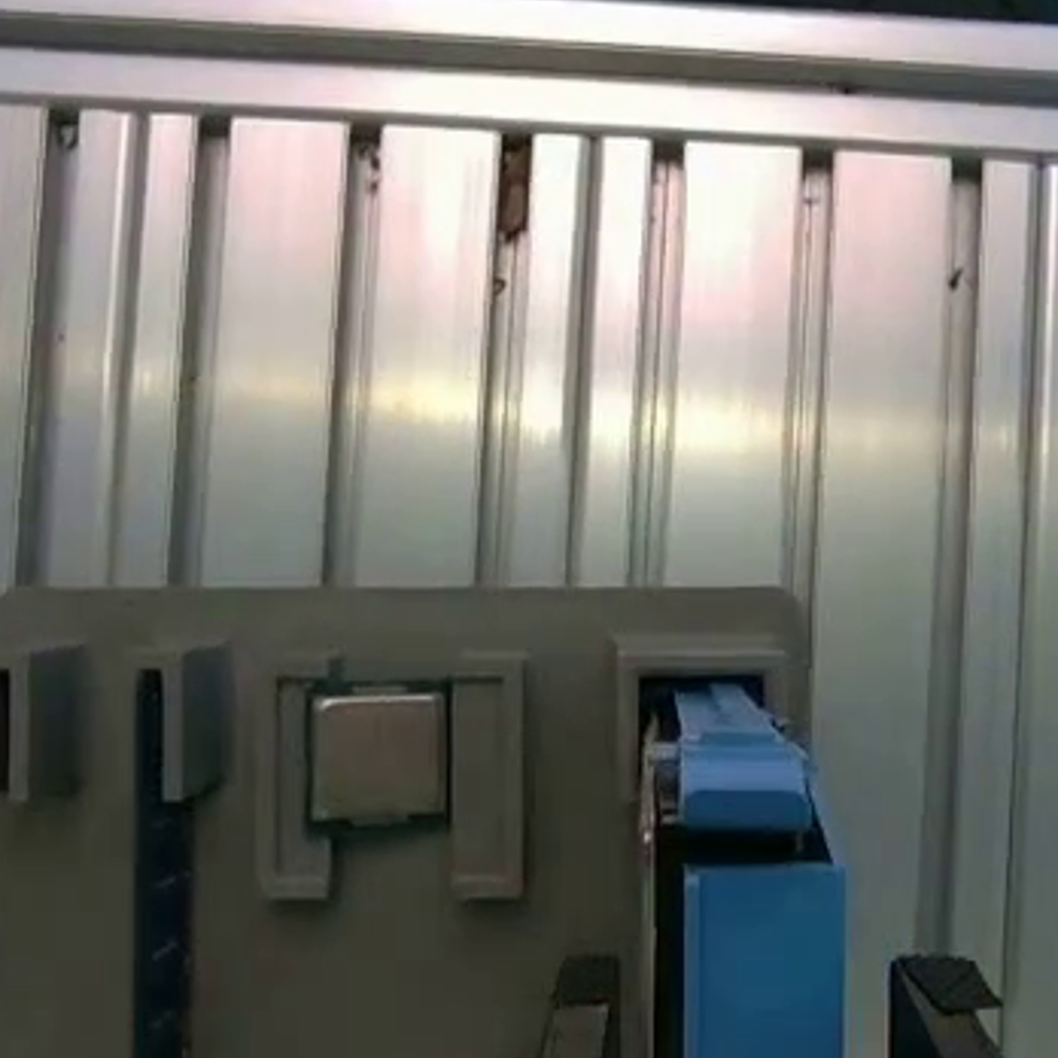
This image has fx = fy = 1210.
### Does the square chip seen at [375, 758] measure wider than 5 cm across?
Nope.

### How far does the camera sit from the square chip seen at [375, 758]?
294 mm.

